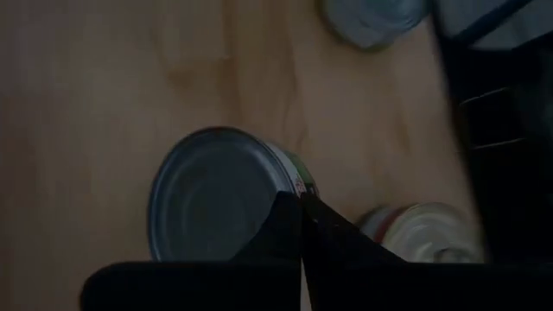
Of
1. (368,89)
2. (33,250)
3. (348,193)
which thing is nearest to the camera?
(33,250)

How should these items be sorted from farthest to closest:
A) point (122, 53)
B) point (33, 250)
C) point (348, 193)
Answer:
point (348, 193) → point (122, 53) → point (33, 250)

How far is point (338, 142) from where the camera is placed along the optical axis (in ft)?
0.701

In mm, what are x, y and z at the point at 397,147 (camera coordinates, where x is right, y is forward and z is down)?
(98, 231, -9)

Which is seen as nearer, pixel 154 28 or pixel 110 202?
pixel 110 202

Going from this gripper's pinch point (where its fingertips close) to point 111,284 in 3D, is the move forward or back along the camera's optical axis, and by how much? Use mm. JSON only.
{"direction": "back", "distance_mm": 74}

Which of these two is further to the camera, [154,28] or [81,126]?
[154,28]

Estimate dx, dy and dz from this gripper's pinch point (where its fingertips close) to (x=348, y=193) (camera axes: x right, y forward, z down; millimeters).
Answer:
(42, 100, 7)

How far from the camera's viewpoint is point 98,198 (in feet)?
0.515

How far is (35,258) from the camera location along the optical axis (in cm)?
14.4

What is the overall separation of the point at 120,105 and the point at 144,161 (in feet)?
0.121

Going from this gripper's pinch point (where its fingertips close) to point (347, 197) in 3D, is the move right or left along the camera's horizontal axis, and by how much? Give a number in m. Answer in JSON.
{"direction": "right", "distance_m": 0.041}

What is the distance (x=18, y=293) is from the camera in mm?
140

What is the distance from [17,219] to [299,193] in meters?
0.148

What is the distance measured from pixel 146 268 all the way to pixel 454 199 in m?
0.269

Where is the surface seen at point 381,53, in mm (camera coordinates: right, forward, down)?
(90, 242, -91)

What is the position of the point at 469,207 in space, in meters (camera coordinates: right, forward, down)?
(0.170, 0.246, 0.044)

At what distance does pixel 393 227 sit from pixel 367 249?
0.388ft

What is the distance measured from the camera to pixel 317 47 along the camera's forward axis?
22.2cm

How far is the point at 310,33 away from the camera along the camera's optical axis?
22.2 cm

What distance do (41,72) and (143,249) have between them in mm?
117

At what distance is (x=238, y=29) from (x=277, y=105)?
62 mm

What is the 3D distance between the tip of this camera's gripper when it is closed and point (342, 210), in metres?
0.104

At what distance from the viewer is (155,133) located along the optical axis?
0.173m

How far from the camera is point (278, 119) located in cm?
20.1

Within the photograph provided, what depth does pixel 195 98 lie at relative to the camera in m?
0.184

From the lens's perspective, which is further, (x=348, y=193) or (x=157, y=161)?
(x=348, y=193)
